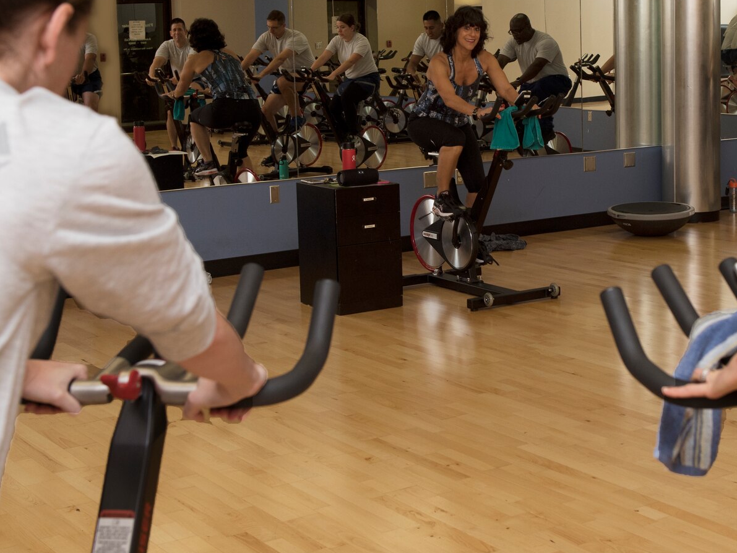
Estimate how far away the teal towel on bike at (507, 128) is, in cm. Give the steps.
Opposite edges: (509, 106), (509, 150)
Physical span ≈ 28.1 cm
Span in the image = 150 - 106 = 44 px
Focal length ≈ 1200 px
Depth = focal length × physical span / span in the image = 1200 × 28.1 / 44 = 766.4 cm
